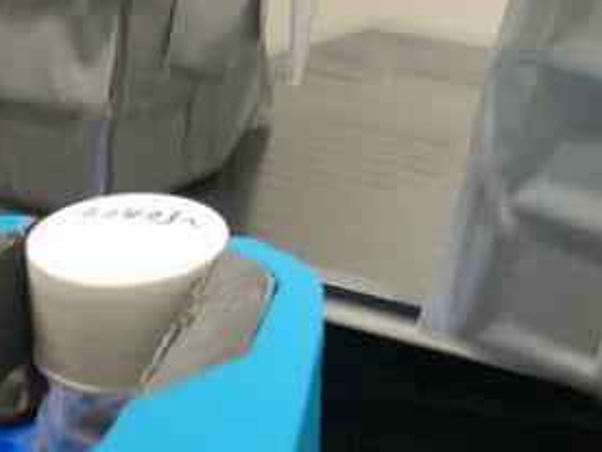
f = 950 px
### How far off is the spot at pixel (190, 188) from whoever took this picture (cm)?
Looks like 36.2 cm.

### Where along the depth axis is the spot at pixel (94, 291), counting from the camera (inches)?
Looks like 4.7 in.

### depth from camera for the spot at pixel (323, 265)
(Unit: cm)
I'd estimate 29.8 cm.

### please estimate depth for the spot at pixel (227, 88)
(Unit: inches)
14.0 in, roughly.

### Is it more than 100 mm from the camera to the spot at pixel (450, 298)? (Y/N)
Y

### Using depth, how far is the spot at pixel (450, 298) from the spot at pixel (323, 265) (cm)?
It comes to 6.6 cm.

